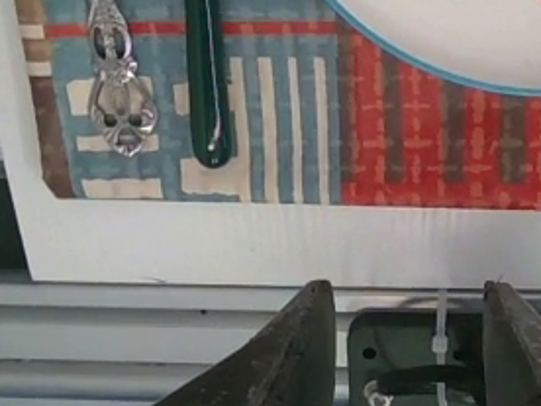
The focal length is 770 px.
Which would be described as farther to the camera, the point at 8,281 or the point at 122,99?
the point at 8,281

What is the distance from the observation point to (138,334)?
36.8cm

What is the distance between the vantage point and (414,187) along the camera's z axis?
0.988 feet

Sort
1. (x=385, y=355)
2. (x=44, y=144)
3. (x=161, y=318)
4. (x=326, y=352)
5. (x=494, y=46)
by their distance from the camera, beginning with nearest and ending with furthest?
(x=326, y=352) < (x=494, y=46) < (x=44, y=144) < (x=385, y=355) < (x=161, y=318)

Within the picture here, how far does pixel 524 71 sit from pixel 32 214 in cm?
21.6

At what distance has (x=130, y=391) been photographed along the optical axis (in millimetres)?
382

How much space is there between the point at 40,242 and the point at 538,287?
219 mm

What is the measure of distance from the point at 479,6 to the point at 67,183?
0.585ft

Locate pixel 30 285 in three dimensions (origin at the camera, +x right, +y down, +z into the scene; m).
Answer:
(-0.106, 0.037, 0.371)

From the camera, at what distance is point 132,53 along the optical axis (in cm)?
30.7

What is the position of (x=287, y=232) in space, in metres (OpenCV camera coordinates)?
(0.008, 0.012, 0.330)

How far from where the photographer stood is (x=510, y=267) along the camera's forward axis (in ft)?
1.04

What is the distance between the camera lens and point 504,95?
28.5 cm

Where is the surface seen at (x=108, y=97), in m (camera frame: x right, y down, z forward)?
(-0.061, -0.041, 0.314)

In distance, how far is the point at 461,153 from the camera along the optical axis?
0.29m

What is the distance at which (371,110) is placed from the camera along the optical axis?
297 millimetres

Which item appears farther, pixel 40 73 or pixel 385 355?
pixel 385 355

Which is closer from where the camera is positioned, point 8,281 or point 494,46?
point 494,46

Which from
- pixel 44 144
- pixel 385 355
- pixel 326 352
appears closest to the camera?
pixel 326 352

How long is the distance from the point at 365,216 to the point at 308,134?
43 millimetres

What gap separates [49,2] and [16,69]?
0.123ft

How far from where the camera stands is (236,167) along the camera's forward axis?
31.5cm

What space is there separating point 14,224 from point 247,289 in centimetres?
11.2
